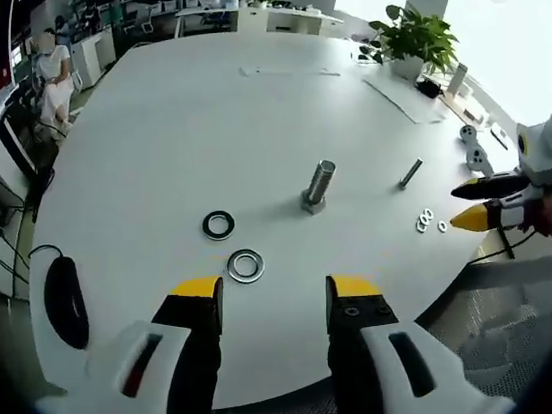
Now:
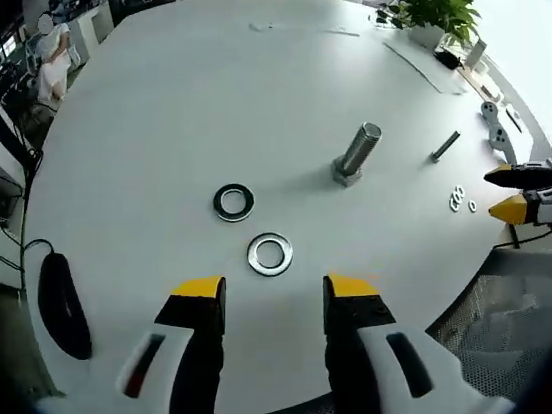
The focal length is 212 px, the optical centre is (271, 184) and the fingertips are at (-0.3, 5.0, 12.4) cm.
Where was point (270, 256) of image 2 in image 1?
[246, 267]
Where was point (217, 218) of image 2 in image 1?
[205, 237]
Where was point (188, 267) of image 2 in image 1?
[179, 275]
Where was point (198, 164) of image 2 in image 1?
[191, 194]
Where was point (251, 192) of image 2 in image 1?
[233, 217]
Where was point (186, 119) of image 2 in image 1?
[181, 155]
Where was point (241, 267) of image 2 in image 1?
[223, 275]
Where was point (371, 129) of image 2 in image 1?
[326, 165]
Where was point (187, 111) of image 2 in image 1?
[182, 148]
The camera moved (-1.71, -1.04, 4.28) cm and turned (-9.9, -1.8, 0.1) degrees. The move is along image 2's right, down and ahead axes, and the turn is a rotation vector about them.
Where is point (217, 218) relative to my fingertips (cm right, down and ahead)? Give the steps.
Match in image 1: (205, 237)
Lens distortion: too large to triangulate
Depth by eye ≈ 17.8 cm
Right of the camera ≈ -4.7 cm
Down from the camera ≈ 2.9 cm
Offset = (right, down, depth) - fingertips = (-4.7, 2.9, 17.8) - (-0.3, 5.0, 12.4) = (-4.4, -2.1, 5.4) cm
Between the fingers? no
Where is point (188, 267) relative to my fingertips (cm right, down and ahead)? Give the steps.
Match in image 1: (179, 275)
Lens distortion: too large to triangulate
Depth by eye ≈ 15.5 cm
Right of the camera ≈ -6.8 cm
Down from the camera ≈ 6.8 cm
Offset = (right, down, depth) - fingertips = (-6.8, 6.8, 15.5) - (-0.3, 5.0, 12.4) = (-6.5, 1.8, 3.1) cm
Between the fingers? no
